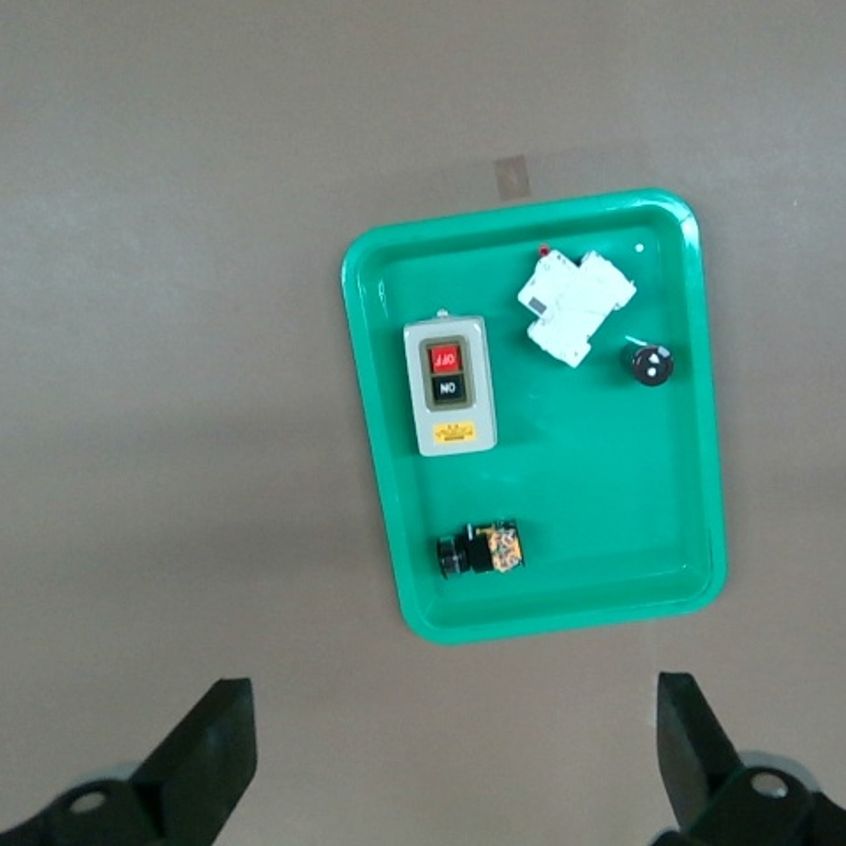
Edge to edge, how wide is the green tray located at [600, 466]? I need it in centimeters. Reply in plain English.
The real-world width of the green tray located at [600, 466] is close to 26.2 cm.

